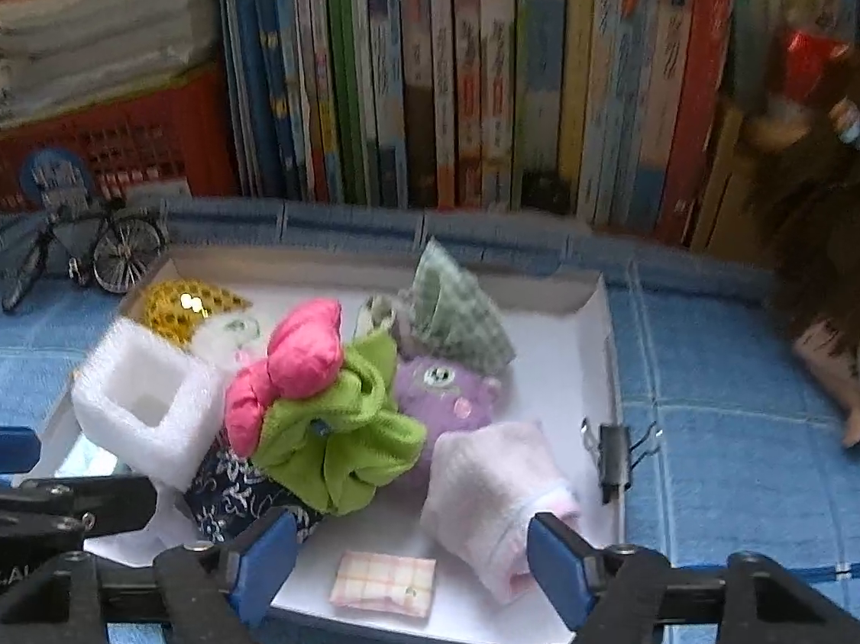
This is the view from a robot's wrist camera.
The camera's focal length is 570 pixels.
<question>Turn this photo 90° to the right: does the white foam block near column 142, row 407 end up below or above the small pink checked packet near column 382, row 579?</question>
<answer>above</answer>
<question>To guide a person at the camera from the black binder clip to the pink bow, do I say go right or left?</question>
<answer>left</answer>
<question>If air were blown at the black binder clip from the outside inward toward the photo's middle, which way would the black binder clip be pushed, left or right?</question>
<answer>left</answer>
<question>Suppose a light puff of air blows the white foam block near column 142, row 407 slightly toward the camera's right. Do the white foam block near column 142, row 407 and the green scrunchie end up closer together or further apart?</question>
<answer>closer together</answer>
